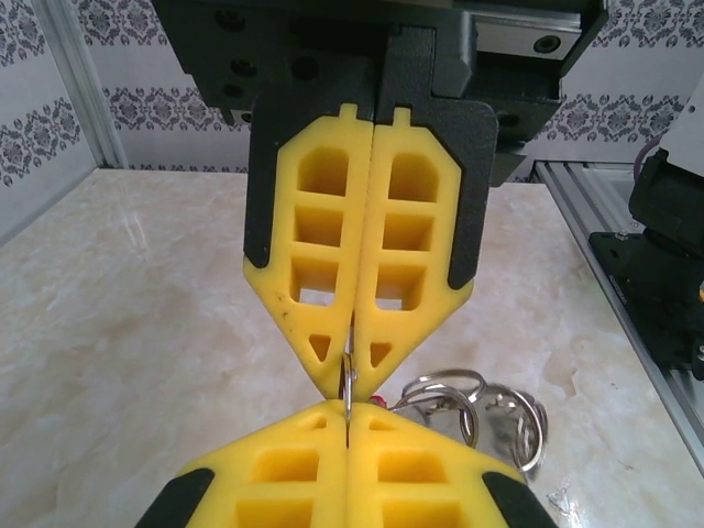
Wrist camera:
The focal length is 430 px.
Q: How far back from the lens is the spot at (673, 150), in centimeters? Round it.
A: The depth is 35 centimeters.
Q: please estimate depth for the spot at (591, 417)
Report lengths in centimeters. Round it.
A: 33 centimeters from the camera.
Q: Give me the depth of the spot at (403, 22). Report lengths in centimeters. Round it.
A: It's roughly 9 centimeters from the lens.
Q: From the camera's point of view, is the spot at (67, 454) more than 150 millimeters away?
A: yes
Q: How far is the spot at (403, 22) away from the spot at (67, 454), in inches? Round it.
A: I'd say 15 inches.
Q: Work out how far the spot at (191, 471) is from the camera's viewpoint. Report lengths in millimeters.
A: Its depth is about 64 millimeters.
